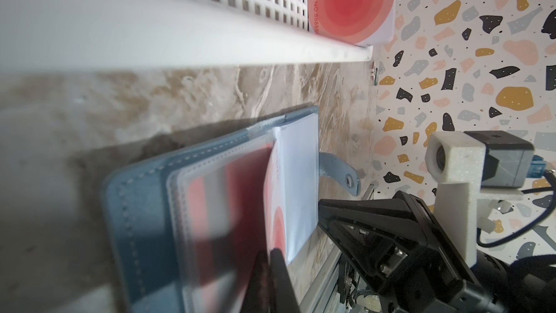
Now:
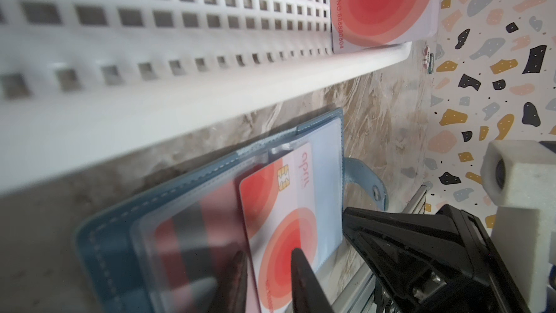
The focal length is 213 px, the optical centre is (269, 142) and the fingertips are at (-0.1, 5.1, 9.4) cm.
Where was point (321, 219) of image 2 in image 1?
[298, 212]
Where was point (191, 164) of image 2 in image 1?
[189, 138]
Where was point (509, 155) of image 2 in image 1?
[447, 142]
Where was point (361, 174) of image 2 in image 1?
[334, 166]
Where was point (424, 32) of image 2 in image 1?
[385, 36]
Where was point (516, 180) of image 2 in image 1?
[453, 160]
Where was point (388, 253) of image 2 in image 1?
[356, 237]
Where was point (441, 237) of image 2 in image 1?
[400, 216]
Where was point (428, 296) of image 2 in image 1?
[393, 269]
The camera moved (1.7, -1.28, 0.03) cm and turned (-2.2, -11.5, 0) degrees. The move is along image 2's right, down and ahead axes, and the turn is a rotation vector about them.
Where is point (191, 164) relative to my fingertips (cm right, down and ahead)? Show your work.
Match in image 1: (189, 138)
Lens distortion: small
Without the rotation = (189, 138) rotated by (2.2, 11.5, 0) degrees = (235, 130)
Parallax in x = 235 - 191 = 44 px
Pixels from centre = 235 - 269 = -34 px
Depth = (focal length · move right - pixels from centre · move ahead) / parallax = (213 · 1.7 - (-34) · 0.03) / 44 = (362.1 - (-1.02)) / 44 = 363.12 / 44 = 8.3 cm
Right of the camera = (x - centre x) · depth / focal length = (191 - 269) · 8.3 / 213 = -3.0 cm
Down from the camera = (y - centre y) · depth / focal length = (164 - 142) · 8.3 / 213 = 0.9 cm
Offset = (right, down, depth) - fingertips = (-3.0, 0.9, 8.3) - (-0.1, 5.1, 9.4) = (-2.9, -4.2, -1.1) cm
Between the fingers? no
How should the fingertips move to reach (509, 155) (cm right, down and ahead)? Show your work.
Match in image 1: (447, 142)
Lens distortion: small
Without the rotation = (447, 142) rotated by (2.2, 11.5, 0) degrees = (536, 133)
Parallax in x = 536 - 509 = 27 px
Pixels from centre = 536 - 269 = 267 px
Depth = (focal length · move right - pixels from centre · move ahead) / parallax = (213 · 1.7 - 267 · 0.03) / 27 = (362.1 - 8.01) / 27 = 354.09 / 27 = 13.1 cm
Right of the camera = (x - centre x) · depth / focal length = (509 - 269) · 13.1 / 213 = 14.8 cm
Down from the camera = (y - centre y) · depth / focal length = (155 - 142) · 13.1 / 213 = 0.8 cm
Offset = (right, down, depth) - fingertips = (14.8, 0.8, 13.1) - (-0.1, 5.1, 9.4) = (14.9, -4.3, 3.7) cm
Between the fingers? no
